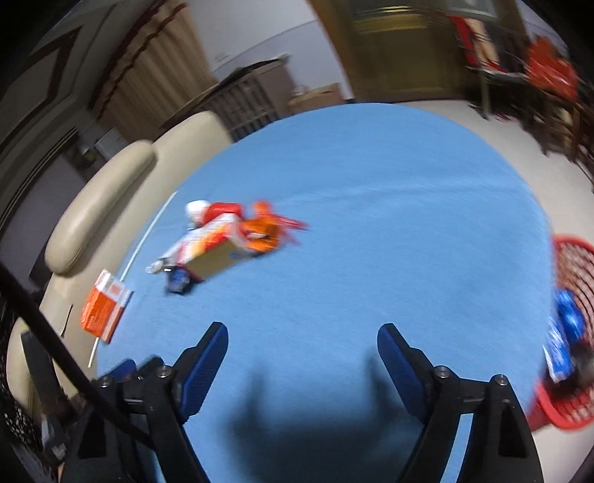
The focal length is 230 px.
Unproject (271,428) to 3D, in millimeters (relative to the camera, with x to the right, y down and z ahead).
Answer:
(-23, 134, 146)

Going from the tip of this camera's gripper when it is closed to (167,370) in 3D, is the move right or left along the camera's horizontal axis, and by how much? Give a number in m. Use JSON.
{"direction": "left", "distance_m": 0.052}

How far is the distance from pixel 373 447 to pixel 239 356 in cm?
14.5

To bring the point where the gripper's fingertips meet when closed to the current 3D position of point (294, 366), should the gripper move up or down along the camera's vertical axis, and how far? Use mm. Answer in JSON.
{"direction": "down", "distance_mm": 50}

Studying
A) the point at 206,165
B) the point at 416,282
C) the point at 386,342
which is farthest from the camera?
the point at 206,165

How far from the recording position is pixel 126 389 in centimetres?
6.0

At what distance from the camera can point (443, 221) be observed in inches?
7.45

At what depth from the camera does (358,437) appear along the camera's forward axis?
119mm

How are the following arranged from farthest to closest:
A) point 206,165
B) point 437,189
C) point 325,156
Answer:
point 206,165
point 325,156
point 437,189

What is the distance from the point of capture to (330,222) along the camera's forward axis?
254 millimetres

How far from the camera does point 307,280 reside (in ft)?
0.721

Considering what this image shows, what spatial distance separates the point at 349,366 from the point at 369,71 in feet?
8.501

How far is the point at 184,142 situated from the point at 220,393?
85.8cm

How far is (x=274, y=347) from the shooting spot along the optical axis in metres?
0.191

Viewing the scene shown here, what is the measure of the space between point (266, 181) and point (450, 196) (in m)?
0.297

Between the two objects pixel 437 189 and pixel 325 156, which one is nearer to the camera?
pixel 437 189

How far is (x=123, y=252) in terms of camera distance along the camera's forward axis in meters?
0.550

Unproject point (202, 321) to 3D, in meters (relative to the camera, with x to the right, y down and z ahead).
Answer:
(-0.117, 0.072, 0.250)

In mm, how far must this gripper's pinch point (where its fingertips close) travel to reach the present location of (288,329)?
73

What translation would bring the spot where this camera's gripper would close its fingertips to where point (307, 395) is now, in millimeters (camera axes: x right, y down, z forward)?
(4, 67, 24)

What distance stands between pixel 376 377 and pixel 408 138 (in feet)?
1.111

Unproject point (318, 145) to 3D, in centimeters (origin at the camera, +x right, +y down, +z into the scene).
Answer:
(3.5, -22.2, 39.6)

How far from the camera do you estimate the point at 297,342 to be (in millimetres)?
185

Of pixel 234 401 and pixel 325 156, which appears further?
pixel 325 156

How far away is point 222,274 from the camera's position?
28.2cm

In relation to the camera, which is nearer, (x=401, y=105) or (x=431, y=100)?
(x=401, y=105)

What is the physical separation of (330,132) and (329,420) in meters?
0.473
